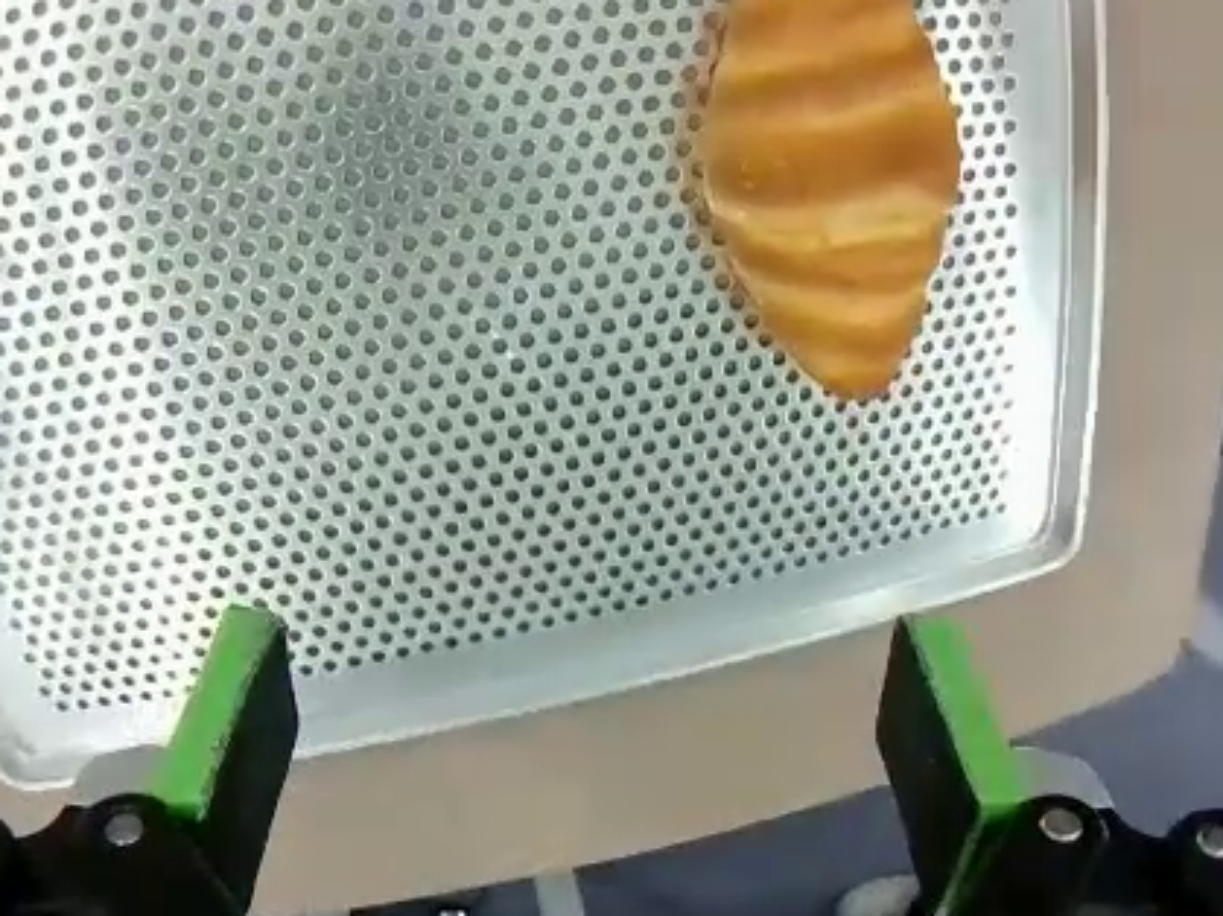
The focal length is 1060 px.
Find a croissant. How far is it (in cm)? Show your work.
Location: (827, 138)
Edge pixels: (702, 103), (959, 167)
Apparent span = sqrt((959 - 702)^2 + (167 - 103)^2) = 265 px
True span: about 7.1 cm
Depth = focal length * true span / apparent span = 1060 * 7.1 / 265 = 28.4 cm
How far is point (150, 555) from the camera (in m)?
0.308
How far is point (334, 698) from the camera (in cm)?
33.4
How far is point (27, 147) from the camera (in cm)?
26.2
